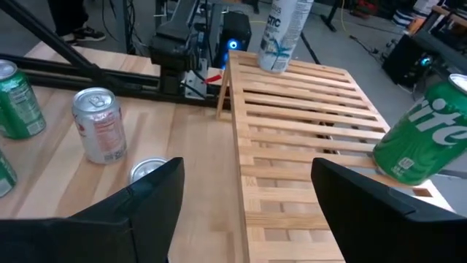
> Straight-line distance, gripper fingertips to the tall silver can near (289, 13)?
approximately 30.9 cm
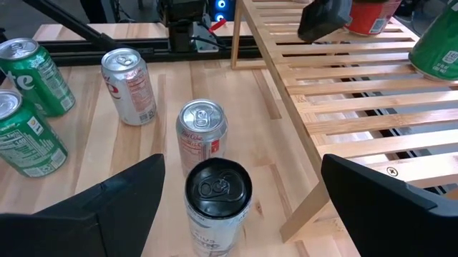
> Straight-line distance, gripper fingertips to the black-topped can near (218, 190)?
approximately 8.5 cm
